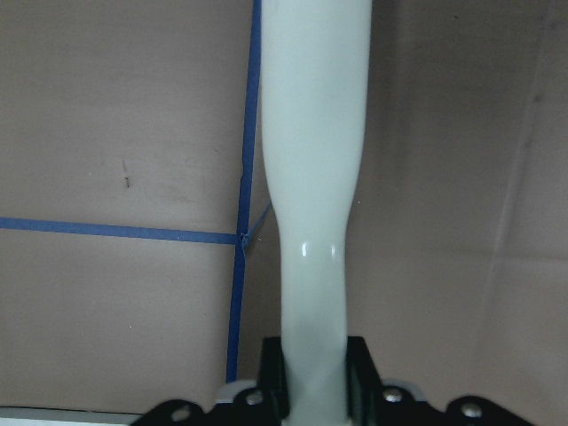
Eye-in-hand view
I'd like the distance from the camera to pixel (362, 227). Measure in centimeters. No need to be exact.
Maybe 38 cm.
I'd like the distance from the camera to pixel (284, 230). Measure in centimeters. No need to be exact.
Maybe 15 cm.
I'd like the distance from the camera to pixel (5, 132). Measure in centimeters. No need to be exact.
Maybe 34 cm.
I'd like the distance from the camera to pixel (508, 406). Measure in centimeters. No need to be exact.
Maybe 43 cm.
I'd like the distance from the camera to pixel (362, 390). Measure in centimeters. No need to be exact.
Maybe 12 cm.
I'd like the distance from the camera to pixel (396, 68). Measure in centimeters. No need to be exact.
Maybe 35 cm.
